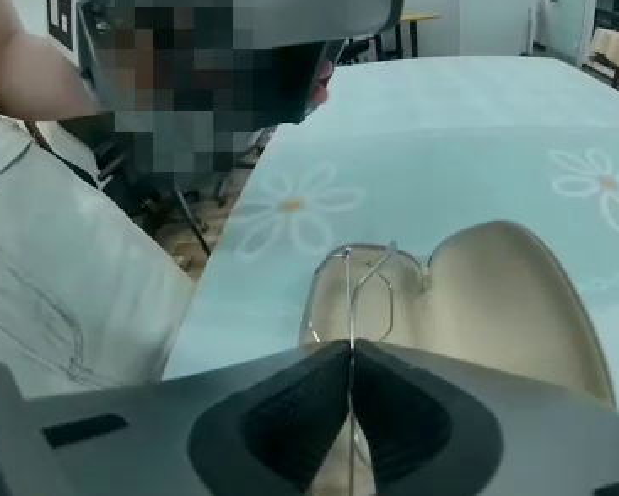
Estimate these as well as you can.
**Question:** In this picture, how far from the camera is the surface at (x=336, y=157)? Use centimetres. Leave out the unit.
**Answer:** 33.2

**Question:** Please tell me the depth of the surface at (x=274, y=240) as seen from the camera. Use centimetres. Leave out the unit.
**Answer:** 26.4

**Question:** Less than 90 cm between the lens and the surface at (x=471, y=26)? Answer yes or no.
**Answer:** No.

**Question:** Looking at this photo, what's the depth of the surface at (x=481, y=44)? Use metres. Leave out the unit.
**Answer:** 2.279

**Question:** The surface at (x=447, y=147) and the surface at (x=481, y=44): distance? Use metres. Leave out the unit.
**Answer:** 3.845

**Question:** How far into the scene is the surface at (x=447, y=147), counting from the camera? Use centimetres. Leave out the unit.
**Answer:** 28.2

